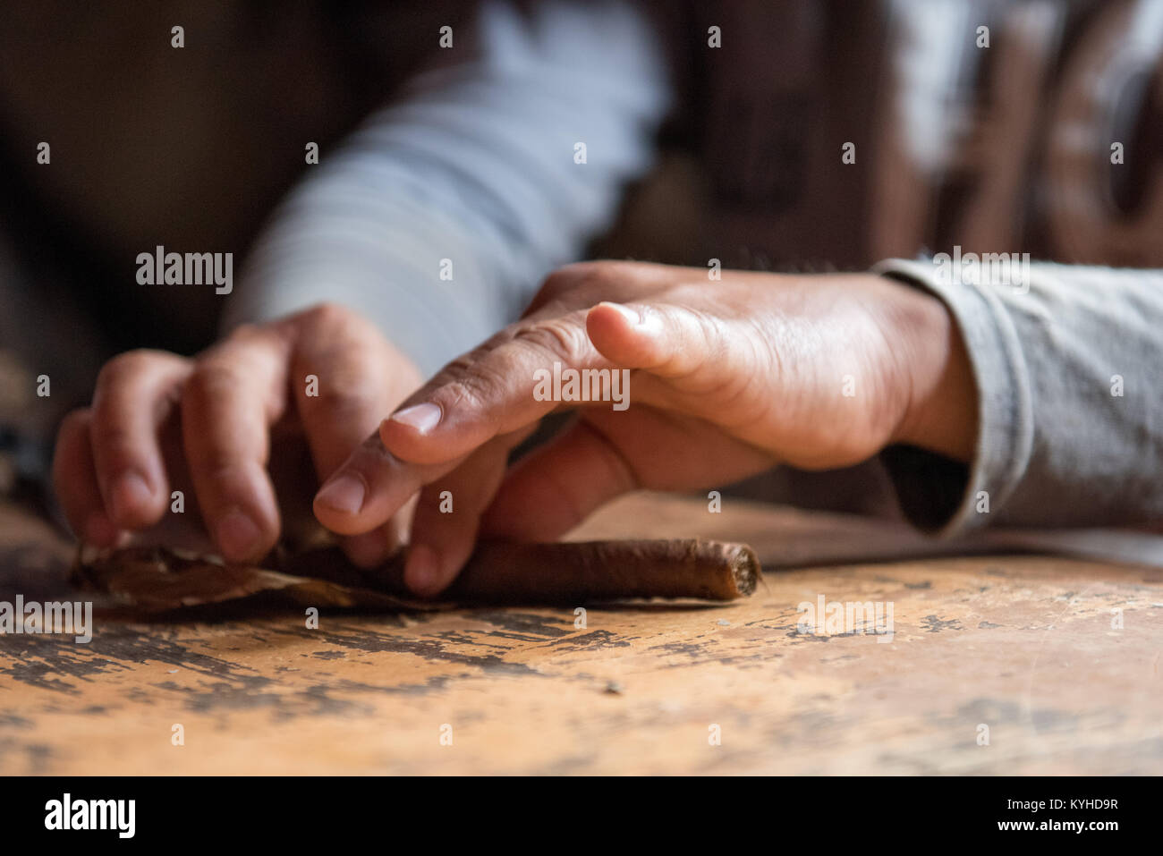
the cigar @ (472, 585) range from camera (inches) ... 14.6
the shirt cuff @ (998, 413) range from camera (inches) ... 15.7
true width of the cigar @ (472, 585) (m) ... 0.015
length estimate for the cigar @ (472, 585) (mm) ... 170
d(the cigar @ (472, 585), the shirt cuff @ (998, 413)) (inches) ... 6.0
